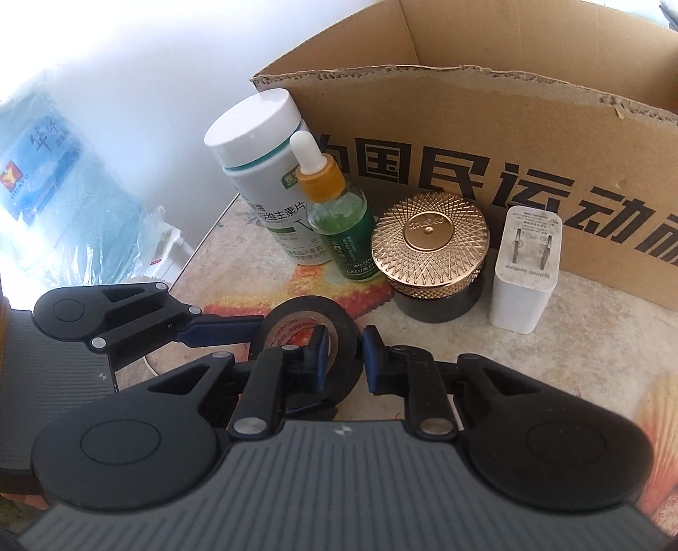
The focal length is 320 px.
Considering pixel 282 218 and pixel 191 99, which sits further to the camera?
pixel 191 99

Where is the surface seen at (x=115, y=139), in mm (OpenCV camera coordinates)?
(-534, -281, 564)

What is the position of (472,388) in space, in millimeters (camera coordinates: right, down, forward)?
(34, 34, 74)

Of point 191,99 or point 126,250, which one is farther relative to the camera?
point 191,99

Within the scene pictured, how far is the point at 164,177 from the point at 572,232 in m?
0.834

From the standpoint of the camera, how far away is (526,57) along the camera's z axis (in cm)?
22.0

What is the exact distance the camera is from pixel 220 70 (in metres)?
0.707

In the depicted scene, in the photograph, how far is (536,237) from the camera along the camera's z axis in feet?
0.389

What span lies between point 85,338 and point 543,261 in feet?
0.667

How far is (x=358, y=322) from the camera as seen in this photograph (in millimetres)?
180

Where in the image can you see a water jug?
(47, 170)

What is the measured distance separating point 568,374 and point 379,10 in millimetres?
314

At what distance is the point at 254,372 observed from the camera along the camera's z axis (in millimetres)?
80

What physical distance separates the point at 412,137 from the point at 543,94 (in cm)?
6.7

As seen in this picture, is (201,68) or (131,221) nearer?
(131,221)

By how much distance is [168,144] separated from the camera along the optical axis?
682mm

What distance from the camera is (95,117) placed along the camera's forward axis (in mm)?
502

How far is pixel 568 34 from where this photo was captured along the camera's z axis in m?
0.174
